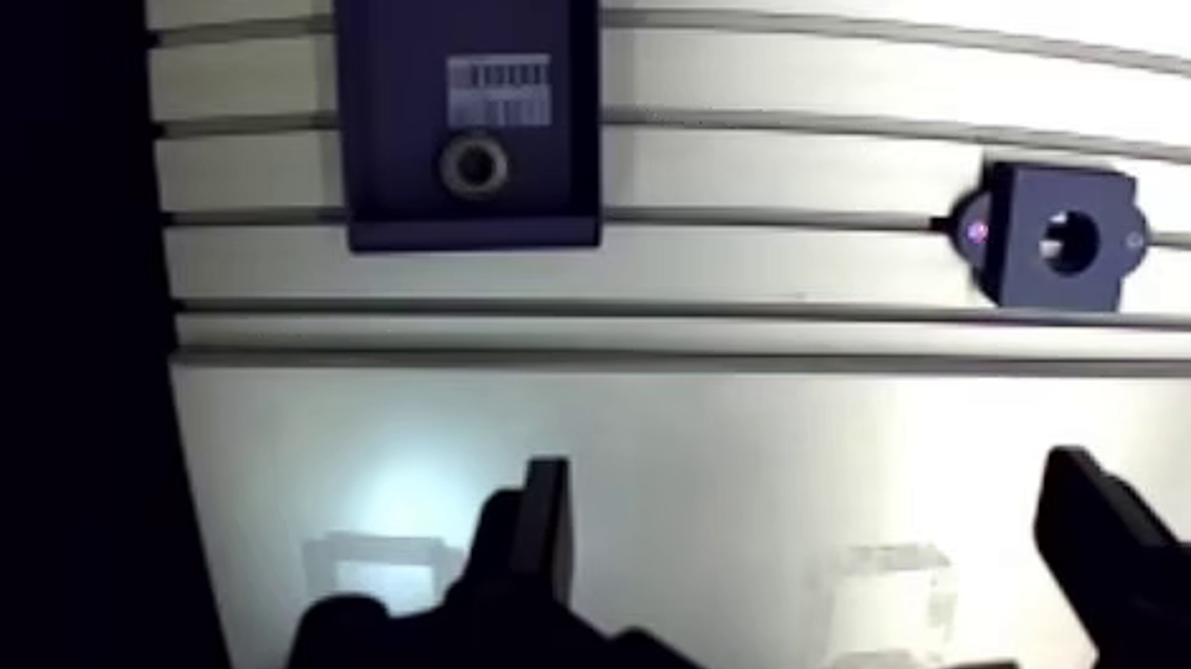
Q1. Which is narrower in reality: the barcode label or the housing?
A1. barcode label

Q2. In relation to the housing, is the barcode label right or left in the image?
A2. left

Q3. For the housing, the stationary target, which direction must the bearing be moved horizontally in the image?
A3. right

